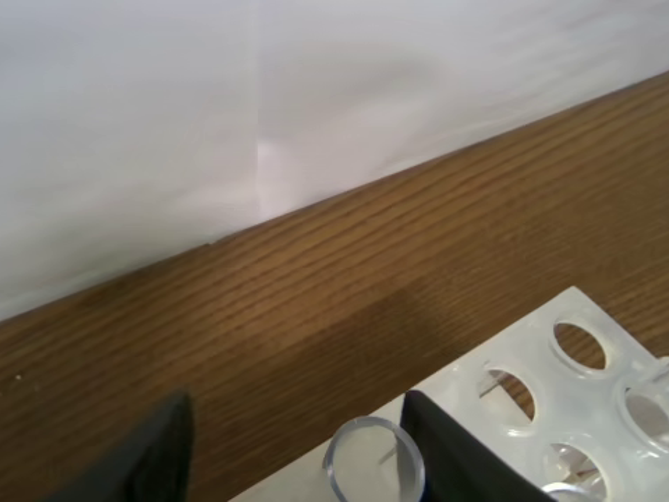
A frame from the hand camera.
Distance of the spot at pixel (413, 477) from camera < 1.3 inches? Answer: No.
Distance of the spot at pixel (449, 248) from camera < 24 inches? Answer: Yes.
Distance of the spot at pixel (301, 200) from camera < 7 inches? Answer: No.
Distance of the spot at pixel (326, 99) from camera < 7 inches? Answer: No.
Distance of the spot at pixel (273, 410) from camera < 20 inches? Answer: Yes.
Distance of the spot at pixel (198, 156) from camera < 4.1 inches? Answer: No.
